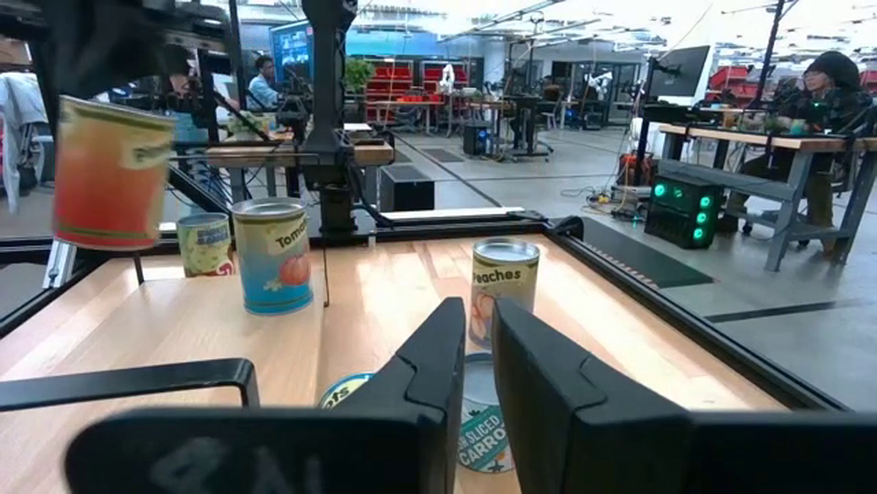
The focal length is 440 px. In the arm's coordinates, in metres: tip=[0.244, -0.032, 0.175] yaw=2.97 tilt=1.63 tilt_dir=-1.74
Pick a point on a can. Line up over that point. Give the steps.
Can: pixel (269, 217)
Where the gripper would land: below the picture
Gap right in the picture ~ -0.167 m
Gap up in the picture ~ 0.288 m
Picture right, in the arm's axes = (cos(yaw), sin(yaw)) = (cos(2.97), sin(2.97)) = (-0.985, 0.171)
Picture up, in the arm's axes = (-sin(yaw), cos(yaw)) = (-0.171, -0.985)
Move = gap right * picture right + gap up * picture up = -0.167 * (-0.985, 0.171) + 0.288 * (-0.171, -0.985) = (0.115, -0.312) m
Target = tip + move = (0.244, -0.032) + (0.115, -0.312) = (0.359, -0.344) m
Length of the move = sqrt(0.115**2 + (-0.312)**2) = 0.333 m
Lined up before moving (within 0.02 m)? 0.333 >= 0.02, so no
